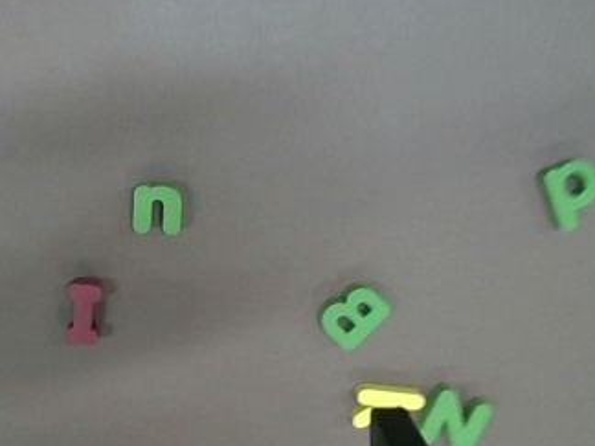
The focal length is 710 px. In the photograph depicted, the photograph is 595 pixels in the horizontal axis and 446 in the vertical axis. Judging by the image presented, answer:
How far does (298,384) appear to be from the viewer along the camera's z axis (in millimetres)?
358

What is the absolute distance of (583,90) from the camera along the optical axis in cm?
33.4

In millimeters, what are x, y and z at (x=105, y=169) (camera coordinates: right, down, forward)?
(-88, -24, 318)

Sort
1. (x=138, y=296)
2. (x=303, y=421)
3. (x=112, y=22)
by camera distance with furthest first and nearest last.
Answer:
(x=303, y=421), (x=138, y=296), (x=112, y=22)

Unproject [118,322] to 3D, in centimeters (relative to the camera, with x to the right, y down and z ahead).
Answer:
(-8.6, 4.8, 33.9)

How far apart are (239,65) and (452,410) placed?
0.195 meters

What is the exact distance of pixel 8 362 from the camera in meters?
0.338

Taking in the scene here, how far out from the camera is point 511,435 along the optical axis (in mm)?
377

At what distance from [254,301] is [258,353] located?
26 millimetres

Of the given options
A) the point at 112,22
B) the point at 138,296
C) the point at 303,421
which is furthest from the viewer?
the point at 303,421

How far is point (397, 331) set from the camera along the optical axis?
1.170 ft

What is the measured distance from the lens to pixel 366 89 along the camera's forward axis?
0.323 meters

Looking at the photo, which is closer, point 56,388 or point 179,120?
point 179,120

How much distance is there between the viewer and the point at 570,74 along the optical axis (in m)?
0.331

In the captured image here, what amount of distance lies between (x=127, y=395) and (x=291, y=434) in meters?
0.083

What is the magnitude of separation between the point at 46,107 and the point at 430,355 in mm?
217

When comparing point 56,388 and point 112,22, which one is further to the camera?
point 56,388

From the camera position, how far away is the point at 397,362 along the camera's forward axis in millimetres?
361

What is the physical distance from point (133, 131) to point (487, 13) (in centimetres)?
16.6

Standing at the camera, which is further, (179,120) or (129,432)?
(129,432)

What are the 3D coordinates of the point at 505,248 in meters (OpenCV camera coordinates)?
(0.097, 0.011, 0.351)

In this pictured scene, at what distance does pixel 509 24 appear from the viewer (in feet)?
1.055

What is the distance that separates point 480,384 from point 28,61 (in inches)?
10.43
